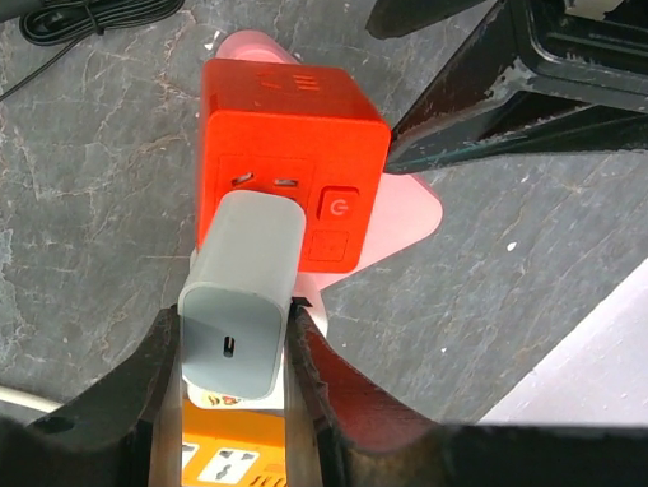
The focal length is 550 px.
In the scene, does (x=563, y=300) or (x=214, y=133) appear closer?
(x=214, y=133)

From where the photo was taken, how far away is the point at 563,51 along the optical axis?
0.404ft

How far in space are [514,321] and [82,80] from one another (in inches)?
14.85

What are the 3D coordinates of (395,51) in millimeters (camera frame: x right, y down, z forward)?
(34, -95, 281)

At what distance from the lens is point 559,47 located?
0.123 metres

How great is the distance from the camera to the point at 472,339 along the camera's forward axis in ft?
1.501

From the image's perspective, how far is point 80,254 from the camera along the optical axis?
0.265m

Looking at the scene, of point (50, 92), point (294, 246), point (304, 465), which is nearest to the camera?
point (304, 465)

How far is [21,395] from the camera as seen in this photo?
0.949 feet

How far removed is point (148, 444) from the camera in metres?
0.066

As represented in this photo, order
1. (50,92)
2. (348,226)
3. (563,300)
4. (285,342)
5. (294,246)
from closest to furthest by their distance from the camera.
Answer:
(285,342)
(294,246)
(348,226)
(50,92)
(563,300)

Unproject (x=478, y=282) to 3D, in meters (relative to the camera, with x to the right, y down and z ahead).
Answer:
(0.108, 0.028, 0.416)

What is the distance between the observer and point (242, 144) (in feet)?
0.558

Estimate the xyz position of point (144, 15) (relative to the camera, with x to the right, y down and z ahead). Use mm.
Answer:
(-70, -88, 207)

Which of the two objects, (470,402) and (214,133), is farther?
(470,402)

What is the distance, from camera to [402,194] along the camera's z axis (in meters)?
0.264

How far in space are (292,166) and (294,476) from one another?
102 mm

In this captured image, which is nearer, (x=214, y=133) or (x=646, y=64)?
(x=646, y=64)

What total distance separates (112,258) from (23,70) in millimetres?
103

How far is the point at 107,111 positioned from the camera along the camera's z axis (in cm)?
23.3

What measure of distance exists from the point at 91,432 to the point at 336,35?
0.770 feet

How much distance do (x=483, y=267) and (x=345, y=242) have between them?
23.5 cm
